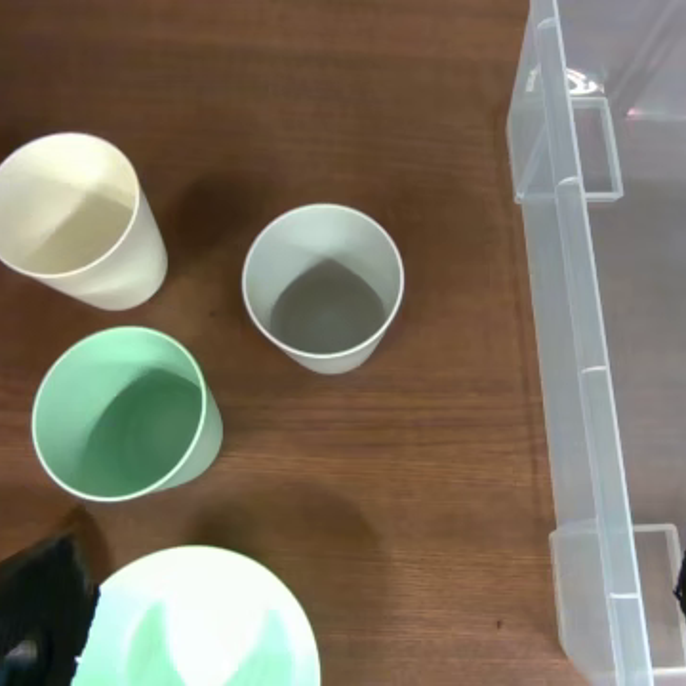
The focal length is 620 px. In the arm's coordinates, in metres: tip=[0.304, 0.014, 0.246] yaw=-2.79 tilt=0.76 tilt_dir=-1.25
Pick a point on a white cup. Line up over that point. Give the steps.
White cup: at (324, 265)
Spot straight below the gripper: (375, 543)
Offset right in the image ≈ -0.032 m
Offset up in the image ≈ 0.153 m
Image right, in the arm's axes = (cos(yaw), sin(yaw)) = (cos(-2.79), sin(-2.79)) = (-0.939, -0.344)
Image up, in the arm's axes = (-sin(yaw), cos(yaw)) = (0.344, -0.939)
Move = offset right × image right + offset up × image up = -0.032 × (-0.939, -0.344) + 0.153 × (0.344, -0.939) = (0.083, -0.133) m
Goal = tip + move = (0.304, 0.014) + (0.083, -0.133) = (0.387, -0.119) m
Distance to move = √(0.083² + (-0.133)²) = 0.157 m
Lined up to begin with (within 0.02 m)? 0.157 ≥ 0.02, so no
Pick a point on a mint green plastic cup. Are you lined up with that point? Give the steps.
Mint green plastic cup: at (126, 422)
Spot straight below the gripper: (375, 543)
Offset right in the image ≈ -0.140 m
Offset up in the image ≈ 0.063 m
Image right, in the arm's axes = (cos(yaw), sin(yaw)) = (cos(-2.79), sin(-2.79)) = (-0.939, -0.344)
Image up, in the arm's axes = (-sin(yaw), cos(yaw)) = (0.344, -0.939)
Move = offset right × image right + offset up × image up = -0.140 × (-0.939, -0.344) + 0.063 × (0.344, -0.939) = (0.153, -0.011) m
Goal = tip + move = (0.304, 0.014) + (0.153, -0.011) = (0.457, 0.003) m
Distance to move = √(0.153² + (-0.011)²) = 0.153 m
Lined up (within 0.02 m)? 0.153 ≥ 0.02, so no
